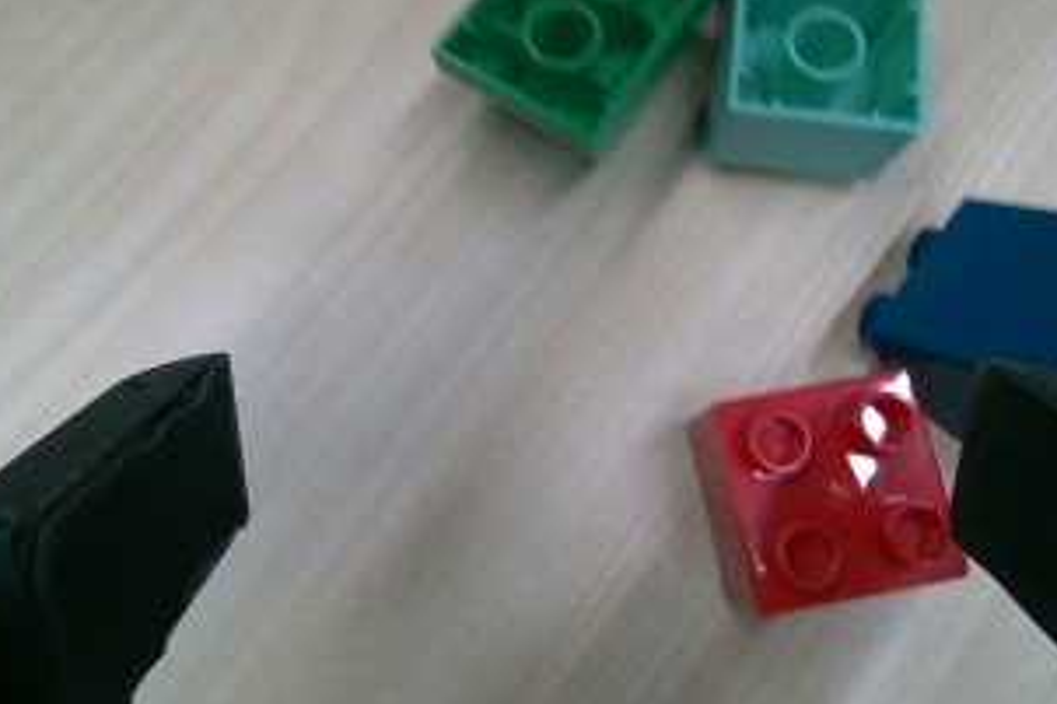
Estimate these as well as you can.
If this photo were flipped vertically, which side of the dark blue brick at (1030, 288) would the mint brick at (817, 57) appear on, right or left? Answer: Left.
To make the green brick at (582, 19) bump the dark blue brick at (1030, 288) by a sideways shove, should the shove go rightward or leftward, as the camera sees it? Answer: Rightward.
If this shot were displayed unmirrored, unlike a selfie preview, is the green brick at (582, 19) on the right or left of the red brick at (827, 492)? Answer: Left.
Which edge of the photo, right or left, is the mint brick at (817, 57) farther from? Answer: Left.
Would the red brick at (827, 492) sit on the left once the photo is rotated through 180 degrees? Answer: Yes.
